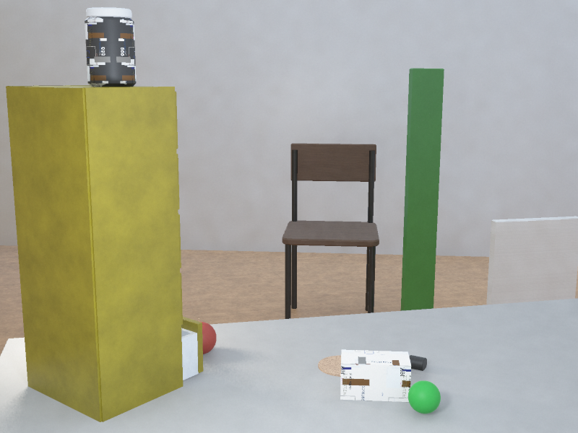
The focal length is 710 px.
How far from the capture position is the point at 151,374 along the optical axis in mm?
1291

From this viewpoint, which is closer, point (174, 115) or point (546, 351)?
point (174, 115)

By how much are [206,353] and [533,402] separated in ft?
2.163

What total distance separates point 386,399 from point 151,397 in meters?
0.428

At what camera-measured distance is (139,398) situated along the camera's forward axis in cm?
127.7

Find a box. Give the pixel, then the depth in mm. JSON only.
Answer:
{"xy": [375, 375], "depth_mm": 1289}

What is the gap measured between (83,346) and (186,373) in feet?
0.772

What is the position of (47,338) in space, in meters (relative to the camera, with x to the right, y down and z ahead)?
(-0.436, 0.220, 1.285)

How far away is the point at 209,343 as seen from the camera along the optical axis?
148.8cm

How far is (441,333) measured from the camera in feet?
5.390

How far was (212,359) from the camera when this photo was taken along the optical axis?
1485 millimetres

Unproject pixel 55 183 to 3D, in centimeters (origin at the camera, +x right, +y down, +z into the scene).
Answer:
(-39.2, -5.5, 119.4)

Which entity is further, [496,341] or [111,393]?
[496,341]

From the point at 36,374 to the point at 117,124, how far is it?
512mm

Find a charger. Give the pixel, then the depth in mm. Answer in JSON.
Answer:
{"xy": [417, 362], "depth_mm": 1426}

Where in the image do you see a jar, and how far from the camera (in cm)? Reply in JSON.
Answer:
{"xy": [110, 47], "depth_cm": 119.6}

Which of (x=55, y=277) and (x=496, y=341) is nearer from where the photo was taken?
(x=55, y=277)

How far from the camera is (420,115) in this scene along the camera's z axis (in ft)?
9.447

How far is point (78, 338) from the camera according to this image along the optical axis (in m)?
1.221

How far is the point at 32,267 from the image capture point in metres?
1.280

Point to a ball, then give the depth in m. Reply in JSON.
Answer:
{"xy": [424, 397], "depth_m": 1.225}
